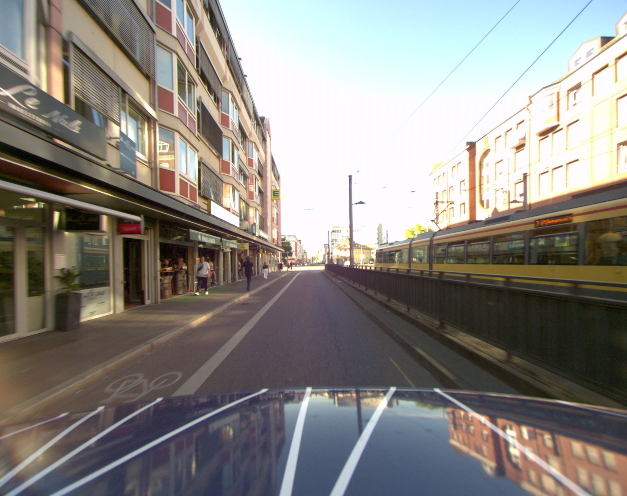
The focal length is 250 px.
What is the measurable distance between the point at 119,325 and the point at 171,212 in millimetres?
3580

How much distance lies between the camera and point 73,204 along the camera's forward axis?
5.77 m

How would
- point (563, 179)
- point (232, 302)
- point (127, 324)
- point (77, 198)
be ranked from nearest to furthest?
point (77, 198) → point (127, 324) → point (232, 302) → point (563, 179)

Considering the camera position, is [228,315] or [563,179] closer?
[228,315]

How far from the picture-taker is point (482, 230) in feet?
38.3

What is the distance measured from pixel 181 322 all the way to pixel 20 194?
4172mm

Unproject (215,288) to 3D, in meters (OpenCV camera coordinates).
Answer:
(-5.67, 2.38, 14.10)

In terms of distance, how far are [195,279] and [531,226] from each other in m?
13.5

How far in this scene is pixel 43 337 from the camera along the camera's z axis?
4985 millimetres

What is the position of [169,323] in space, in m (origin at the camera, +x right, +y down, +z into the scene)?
(-3.95, 2.06, 6.60)

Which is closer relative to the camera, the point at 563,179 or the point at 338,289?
the point at 338,289

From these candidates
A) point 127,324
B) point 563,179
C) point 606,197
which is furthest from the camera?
point 563,179

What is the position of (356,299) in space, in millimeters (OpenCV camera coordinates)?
(1608, 1945, 9327)

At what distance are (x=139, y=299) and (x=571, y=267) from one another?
551 inches

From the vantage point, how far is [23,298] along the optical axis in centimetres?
480

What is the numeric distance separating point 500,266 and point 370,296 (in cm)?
592

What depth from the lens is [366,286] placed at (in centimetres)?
970

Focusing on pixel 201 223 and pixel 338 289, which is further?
pixel 338 289

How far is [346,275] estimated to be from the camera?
15.3 metres

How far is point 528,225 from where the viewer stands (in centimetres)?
915

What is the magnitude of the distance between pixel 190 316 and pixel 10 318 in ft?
11.8

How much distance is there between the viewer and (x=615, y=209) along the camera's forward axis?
21.8 ft

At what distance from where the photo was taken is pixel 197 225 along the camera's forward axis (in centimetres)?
1017
